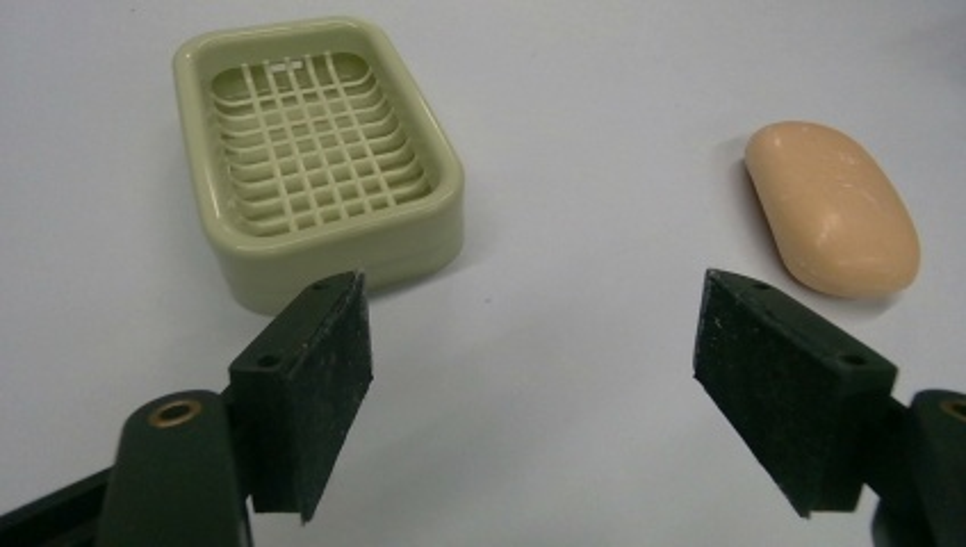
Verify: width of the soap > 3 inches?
no

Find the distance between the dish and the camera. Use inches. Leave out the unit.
8

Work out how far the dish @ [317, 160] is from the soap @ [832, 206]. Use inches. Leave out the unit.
8

